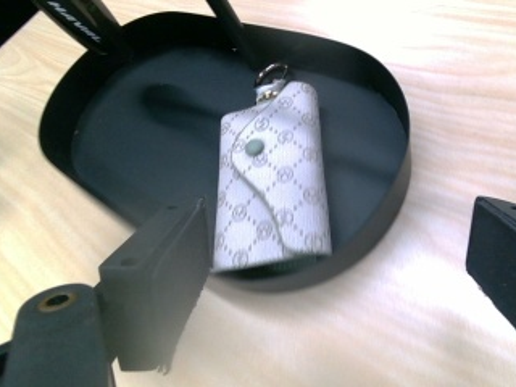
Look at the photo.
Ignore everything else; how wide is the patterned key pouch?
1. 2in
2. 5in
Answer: 1. 2in
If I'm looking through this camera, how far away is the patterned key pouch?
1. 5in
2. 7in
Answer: 2. 7in
